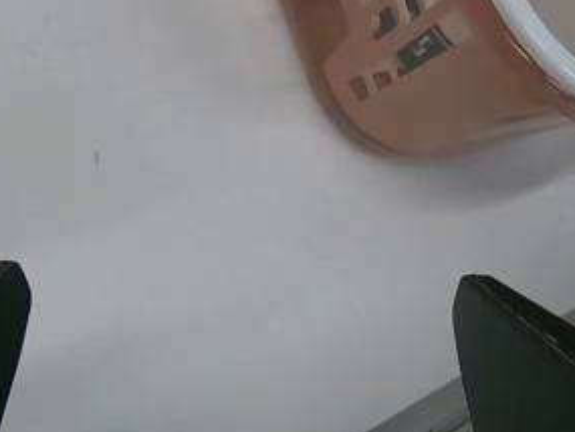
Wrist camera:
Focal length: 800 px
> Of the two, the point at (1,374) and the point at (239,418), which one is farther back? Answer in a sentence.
My answer is the point at (239,418).
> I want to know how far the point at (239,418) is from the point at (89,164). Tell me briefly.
Best guess: 146 mm.
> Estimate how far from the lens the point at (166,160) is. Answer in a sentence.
The point at (166,160) sits about 406 mm away.
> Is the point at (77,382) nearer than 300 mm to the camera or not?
No
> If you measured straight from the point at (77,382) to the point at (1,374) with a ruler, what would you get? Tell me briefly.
Roughly 227 mm in a straight line.
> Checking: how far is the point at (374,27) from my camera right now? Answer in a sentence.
The camera is 408 mm from the point at (374,27).
